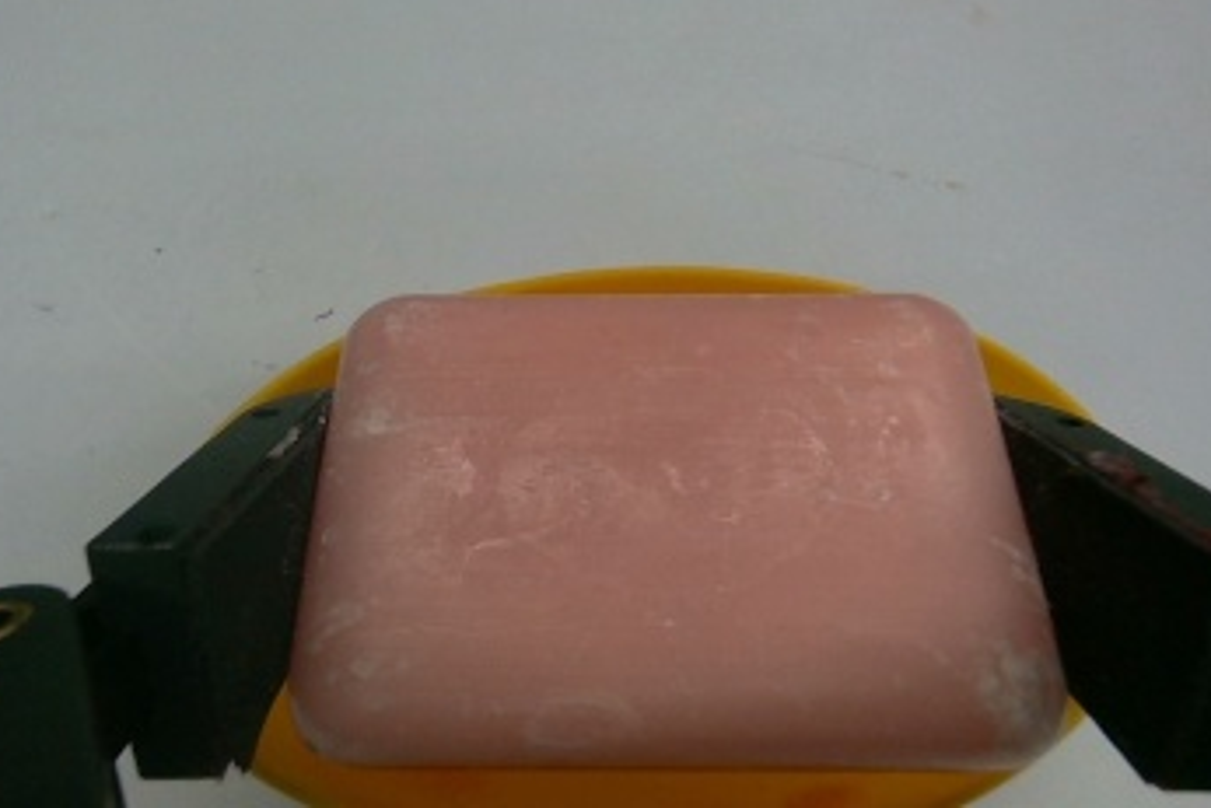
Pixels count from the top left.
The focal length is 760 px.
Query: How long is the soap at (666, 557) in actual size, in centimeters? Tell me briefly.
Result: The actual length of the soap at (666, 557) is close to 7.1 centimeters.
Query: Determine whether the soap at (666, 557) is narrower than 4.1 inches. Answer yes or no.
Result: Yes
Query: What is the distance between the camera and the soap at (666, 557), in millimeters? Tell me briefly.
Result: The soap at (666, 557) lies at roughly 72 millimeters from the camera.
